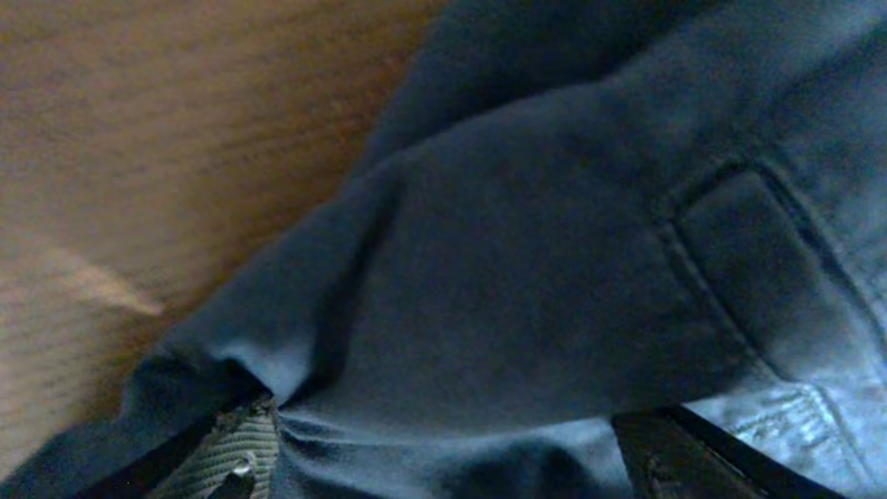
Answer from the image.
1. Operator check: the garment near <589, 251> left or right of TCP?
right
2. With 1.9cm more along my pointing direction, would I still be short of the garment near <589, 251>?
No
